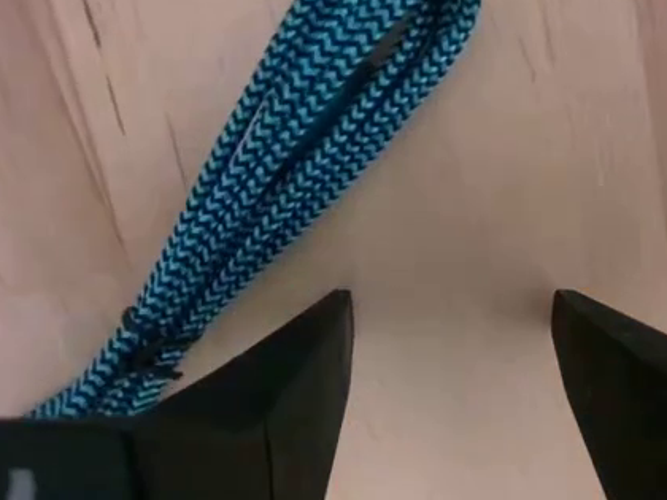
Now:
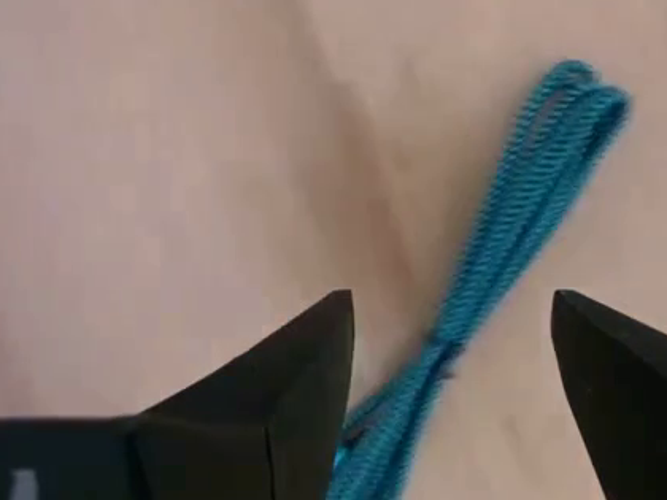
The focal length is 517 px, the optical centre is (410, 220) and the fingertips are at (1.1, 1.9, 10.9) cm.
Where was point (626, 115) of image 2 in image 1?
[467, 8]
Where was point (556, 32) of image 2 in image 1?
out of view
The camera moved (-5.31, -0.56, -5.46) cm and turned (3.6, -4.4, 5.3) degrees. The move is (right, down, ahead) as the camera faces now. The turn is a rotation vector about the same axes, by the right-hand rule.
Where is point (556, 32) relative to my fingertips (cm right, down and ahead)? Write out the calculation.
Same point in image 1: out of view, so can't triangulate
Depth by eye ≈ 15.0 cm
Right of the camera = (x − centre x) × depth / focal length = (556 − 410) × 15.0 / 517 = 4.2 cm
Down from the camera = (y − centre y) × depth / focal length = (32 − 220) × 15.0 / 517 = -5.5 cm
Offset = (right, down, depth) − fingertips = (4.2, -5.5, 15.0) − (1.1, 1.9, 10.9) = (3.1, -7.4, 4.1) cm
Would the fingertips close on that exact spot? no
